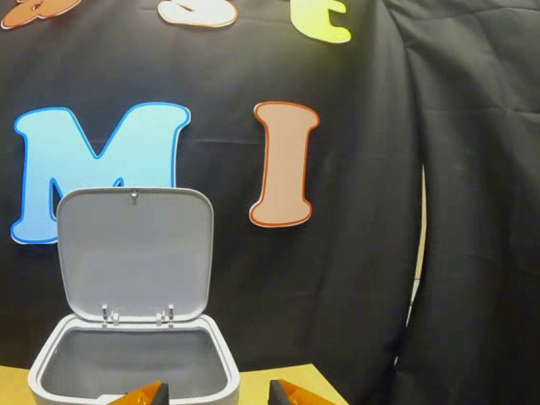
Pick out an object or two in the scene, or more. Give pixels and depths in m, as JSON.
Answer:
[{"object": "bin", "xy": [134, 381], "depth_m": 0.358}]

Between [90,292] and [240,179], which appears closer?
[90,292]

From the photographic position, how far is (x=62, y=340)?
26.7 cm

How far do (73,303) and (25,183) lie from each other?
298mm

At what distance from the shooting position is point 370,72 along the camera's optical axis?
71.6 cm

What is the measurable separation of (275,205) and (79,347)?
459 millimetres

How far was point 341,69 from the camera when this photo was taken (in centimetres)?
69.9

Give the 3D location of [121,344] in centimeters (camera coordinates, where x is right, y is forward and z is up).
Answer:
(-19.7, 34.1, -21.3)

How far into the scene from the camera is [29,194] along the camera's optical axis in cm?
43.9

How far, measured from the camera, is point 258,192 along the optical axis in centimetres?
61.6

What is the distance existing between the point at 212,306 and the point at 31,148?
510 mm

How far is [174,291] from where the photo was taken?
366 mm

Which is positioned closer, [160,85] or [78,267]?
[78,267]

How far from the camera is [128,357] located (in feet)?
1.14

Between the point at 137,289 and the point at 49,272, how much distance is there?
10.61 inches

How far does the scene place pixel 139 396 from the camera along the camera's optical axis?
0.10 metres

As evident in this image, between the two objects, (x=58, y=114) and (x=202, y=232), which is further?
(x=58, y=114)

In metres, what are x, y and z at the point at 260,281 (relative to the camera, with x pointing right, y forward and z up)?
(-0.018, 0.638, -0.189)
